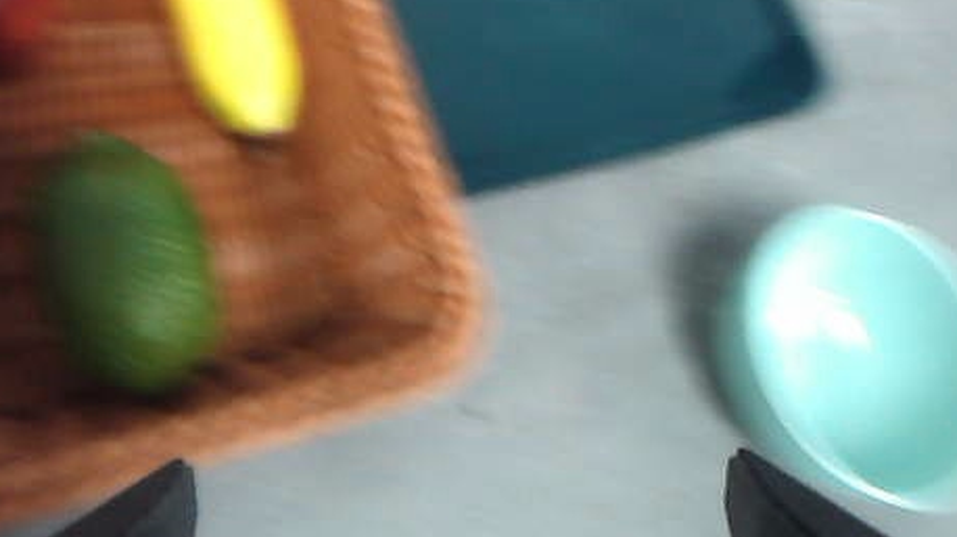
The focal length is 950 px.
Prompt: If the image is split into two equal columns numbered 0 and 1 from the right, which holds the avocado, column 0 or column 1?
1: column 0 2: column 1
Response: 2

Prompt: Does the avocado appear somewhere other than right of the photo's centre?
1: yes 2: no
Response: 1

